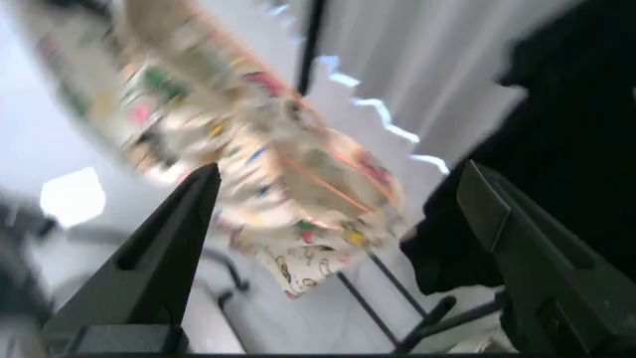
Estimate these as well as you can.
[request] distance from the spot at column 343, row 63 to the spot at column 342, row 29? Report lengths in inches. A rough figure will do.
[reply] 6 in.
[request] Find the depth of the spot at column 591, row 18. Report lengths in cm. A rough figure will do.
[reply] 46 cm.
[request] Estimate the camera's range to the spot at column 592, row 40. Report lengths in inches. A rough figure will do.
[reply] 18 in.
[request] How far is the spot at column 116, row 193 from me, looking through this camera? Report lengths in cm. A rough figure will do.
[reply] 112 cm.
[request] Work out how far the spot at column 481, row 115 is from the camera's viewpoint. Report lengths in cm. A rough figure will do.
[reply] 121 cm.
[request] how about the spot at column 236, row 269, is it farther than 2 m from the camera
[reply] No.
